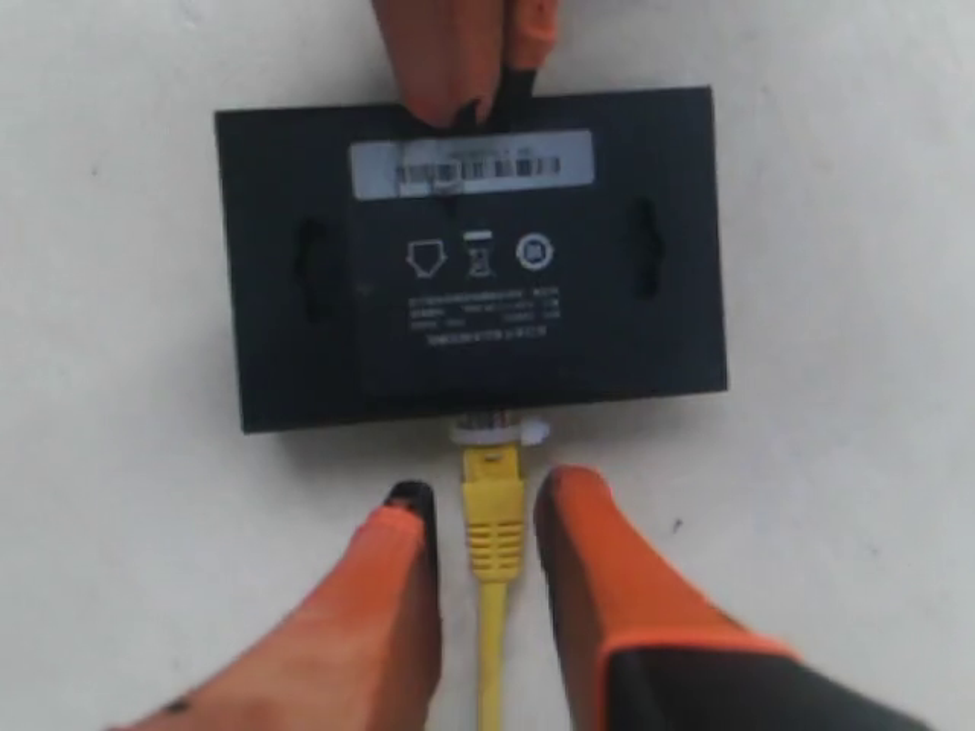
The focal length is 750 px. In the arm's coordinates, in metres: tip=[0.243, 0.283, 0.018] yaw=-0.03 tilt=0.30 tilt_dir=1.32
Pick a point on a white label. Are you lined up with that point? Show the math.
White label: at (498, 163)
Spot straight below the gripper: (483, 508)
Error right in the picture: about 0.000 m
Error up in the picture: about 0.064 m
Picture right, in the arm's axes = (cos(yaw), sin(yaw)) = (cos(-0.03), sin(-0.03)) = (1.000, -0.030)
Picture up, in the arm's axes = (-sin(yaw), cos(yaw)) = (0.030, 1.000)
Move = error right * picture right + error up * picture up = 0.000 * (1.000, -0.030) + 0.064 * (0.030, 1.000) = (0.002, 0.064) m
Goal = tip + move = (0.243, 0.283) + (0.002, 0.064) = (0.245, 0.347) m
Length of the move = sqrt(0.002^2 + 0.064^2) = 0.064 m
Lined up (within 0.02 m)? 0.064 >= 0.02, so no
